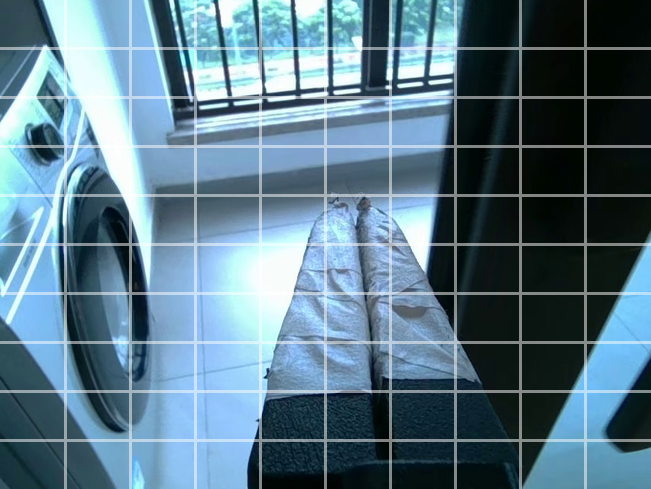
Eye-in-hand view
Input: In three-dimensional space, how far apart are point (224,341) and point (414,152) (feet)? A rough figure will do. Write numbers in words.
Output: four feet
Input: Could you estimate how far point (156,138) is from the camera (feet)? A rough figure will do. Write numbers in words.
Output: six feet
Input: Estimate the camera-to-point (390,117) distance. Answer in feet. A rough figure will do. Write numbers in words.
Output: seven feet
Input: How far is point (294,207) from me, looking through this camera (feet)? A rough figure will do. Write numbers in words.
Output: six feet
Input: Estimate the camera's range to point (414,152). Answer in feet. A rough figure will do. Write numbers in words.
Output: seven feet
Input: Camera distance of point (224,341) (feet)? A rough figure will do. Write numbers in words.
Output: five feet
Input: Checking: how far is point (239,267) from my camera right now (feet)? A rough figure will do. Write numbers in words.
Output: six feet
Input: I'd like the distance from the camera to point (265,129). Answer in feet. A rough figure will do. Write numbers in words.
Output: six feet
